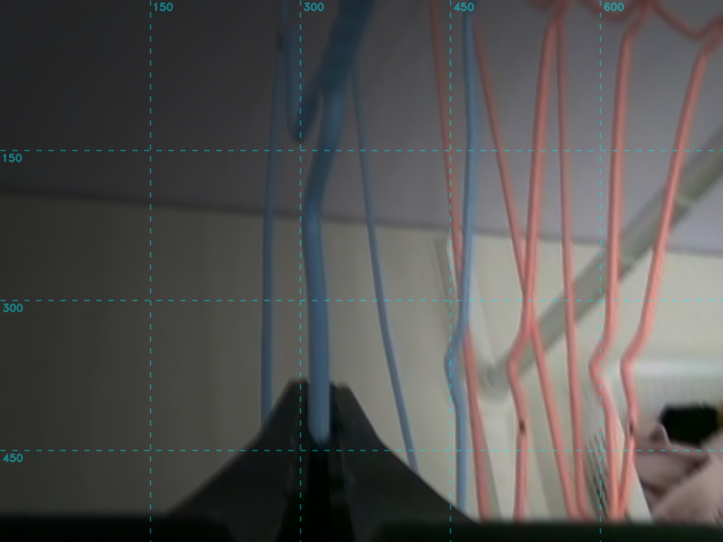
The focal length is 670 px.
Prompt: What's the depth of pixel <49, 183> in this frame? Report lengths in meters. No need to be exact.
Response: 0.64 m

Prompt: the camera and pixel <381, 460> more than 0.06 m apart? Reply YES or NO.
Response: YES

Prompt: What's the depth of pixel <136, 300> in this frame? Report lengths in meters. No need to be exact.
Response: 0.62 m

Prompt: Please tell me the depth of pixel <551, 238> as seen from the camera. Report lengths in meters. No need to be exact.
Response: 0.82 m

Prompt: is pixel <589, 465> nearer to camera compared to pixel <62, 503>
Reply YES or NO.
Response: NO

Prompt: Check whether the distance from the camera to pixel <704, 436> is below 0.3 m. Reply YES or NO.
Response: NO

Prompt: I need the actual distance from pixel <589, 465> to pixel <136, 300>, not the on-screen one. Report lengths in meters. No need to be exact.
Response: 0.46 m

